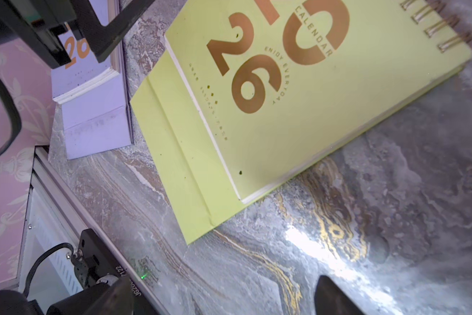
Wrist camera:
Figure out the distance from the fingertips to the spiral binding at (436,6). Measure in centimeters. Return JSON. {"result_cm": 15.8}
